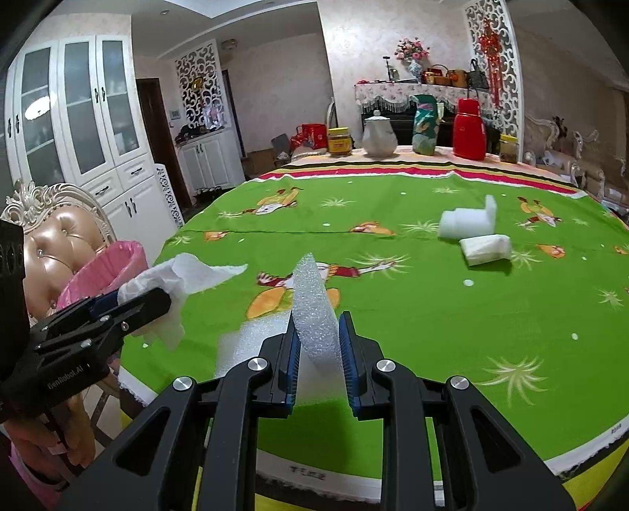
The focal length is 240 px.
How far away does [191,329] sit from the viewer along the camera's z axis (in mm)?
244

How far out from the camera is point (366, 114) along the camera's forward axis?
6.900 ft

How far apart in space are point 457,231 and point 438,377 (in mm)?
222

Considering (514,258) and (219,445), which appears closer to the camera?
(219,445)

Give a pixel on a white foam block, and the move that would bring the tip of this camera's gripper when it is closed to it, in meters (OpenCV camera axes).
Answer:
[468, 224], offset (0.215, -0.087, 0.164)

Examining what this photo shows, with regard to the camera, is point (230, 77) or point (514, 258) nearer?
point (514, 258)

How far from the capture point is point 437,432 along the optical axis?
0.059 meters

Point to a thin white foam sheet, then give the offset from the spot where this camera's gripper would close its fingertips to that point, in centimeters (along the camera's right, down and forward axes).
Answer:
[315, 303], offset (-0.2, -1.7, -2.1)

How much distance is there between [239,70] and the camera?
3081mm

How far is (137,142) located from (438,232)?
7.045 ft

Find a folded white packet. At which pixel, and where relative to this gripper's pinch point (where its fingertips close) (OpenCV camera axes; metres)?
(486, 250), offset (0.212, -0.049, 0.122)

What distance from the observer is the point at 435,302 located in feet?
0.751

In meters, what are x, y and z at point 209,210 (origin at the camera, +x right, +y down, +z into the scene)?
(-0.268, -0.124, 0.559)

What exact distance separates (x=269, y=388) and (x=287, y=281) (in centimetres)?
22.4

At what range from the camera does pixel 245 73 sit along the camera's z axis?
3.109m

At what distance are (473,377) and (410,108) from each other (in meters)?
2.608

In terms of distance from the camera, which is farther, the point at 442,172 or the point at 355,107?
the point at 355,107

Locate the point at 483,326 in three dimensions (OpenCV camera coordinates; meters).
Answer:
(0.163, 0.065, 0.190)

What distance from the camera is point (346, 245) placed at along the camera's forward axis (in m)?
0.338

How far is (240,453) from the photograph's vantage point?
42 millimetres
